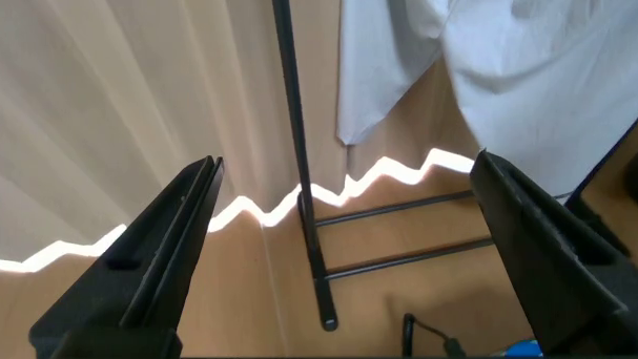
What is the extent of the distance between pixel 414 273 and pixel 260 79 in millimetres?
639

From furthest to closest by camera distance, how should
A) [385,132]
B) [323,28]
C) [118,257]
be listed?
1. [385,132]
2. [323,28]
3. [118,257]

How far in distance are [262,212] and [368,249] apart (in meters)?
0.34

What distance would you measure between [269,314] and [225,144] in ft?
1.51

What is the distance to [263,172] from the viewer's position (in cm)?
96.0

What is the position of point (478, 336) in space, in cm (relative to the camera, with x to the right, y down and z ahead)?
(38.3, 37.8, 82.3)

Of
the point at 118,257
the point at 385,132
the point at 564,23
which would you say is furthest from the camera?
the point at 385,132

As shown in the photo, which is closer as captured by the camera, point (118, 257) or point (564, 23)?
point (118, 257)

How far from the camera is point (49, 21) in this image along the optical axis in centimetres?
58.4

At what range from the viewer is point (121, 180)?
87.3 cm

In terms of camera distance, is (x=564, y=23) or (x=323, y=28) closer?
(x=564, y=23)

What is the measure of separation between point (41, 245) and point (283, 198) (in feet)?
2.32

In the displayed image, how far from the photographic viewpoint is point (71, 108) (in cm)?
69.9

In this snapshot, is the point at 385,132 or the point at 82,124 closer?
the point at 82,124

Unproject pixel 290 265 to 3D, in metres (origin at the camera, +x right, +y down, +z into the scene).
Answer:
(-0.083, 0.243, 0.981)

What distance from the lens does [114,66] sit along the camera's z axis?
0.65 m

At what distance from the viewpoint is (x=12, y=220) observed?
2.918 feet

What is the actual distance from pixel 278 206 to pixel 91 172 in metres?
0.50

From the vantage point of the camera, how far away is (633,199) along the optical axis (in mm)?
1023

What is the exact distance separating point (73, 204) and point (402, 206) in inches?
35.83

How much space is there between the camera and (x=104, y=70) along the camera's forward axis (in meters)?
0.66

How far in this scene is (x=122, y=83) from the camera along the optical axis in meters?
0.68

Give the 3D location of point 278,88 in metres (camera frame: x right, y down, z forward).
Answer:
(-0.098, -0.213, 0.808)
